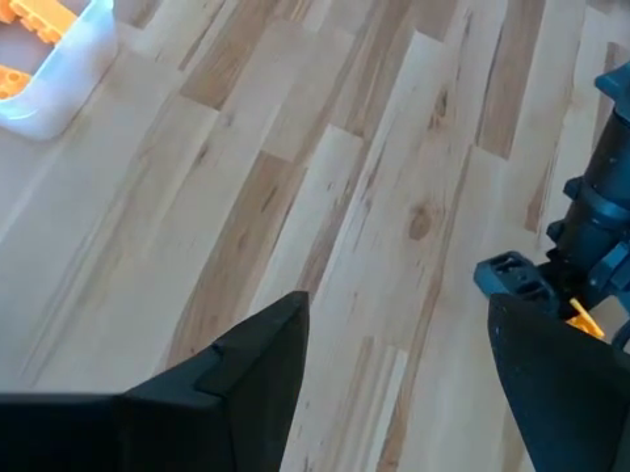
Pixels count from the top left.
- Determine, in the wrist camera frame, whether the TCP must shift up or down to point straight at the orange block seen at (47, 19).
- Up.
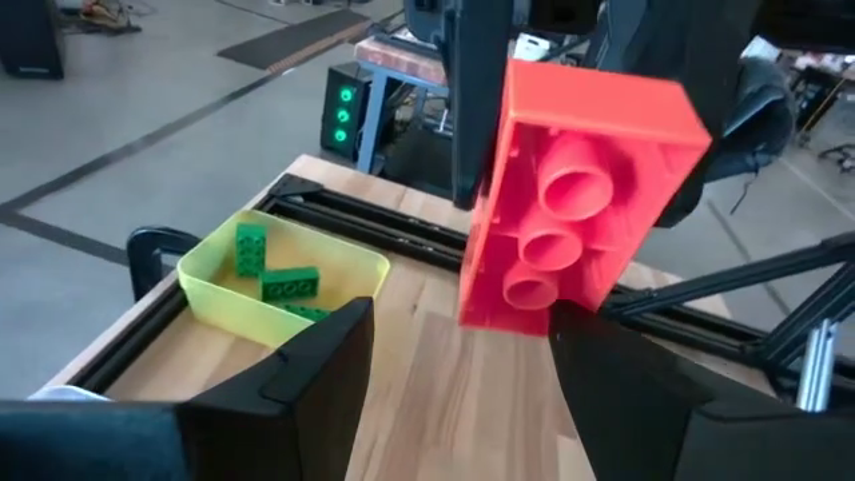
- Determine, in the wrist camera frame, whether the TCP must shift up or down to point straight at the red block seen at (604, 139).
- Up.
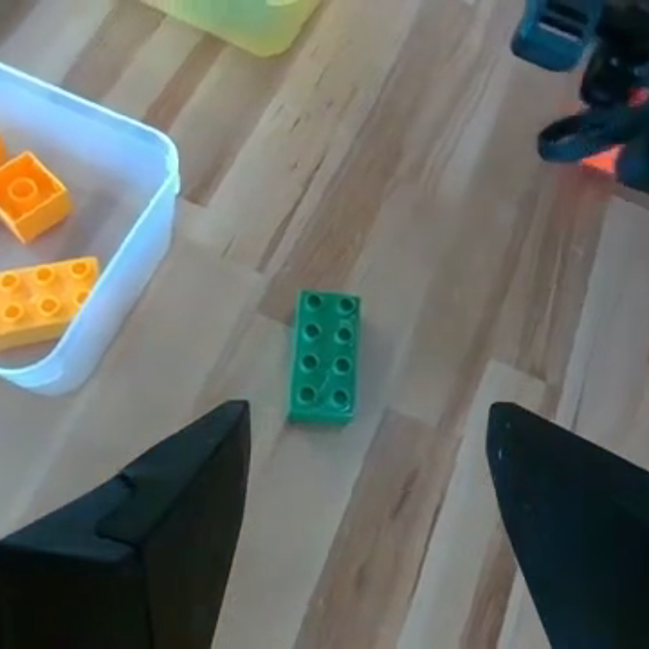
- Determine, in the wrist camera frame, whether the TCP must shift up or down to point straight at the orange block seen at (24, 191).
- Up.
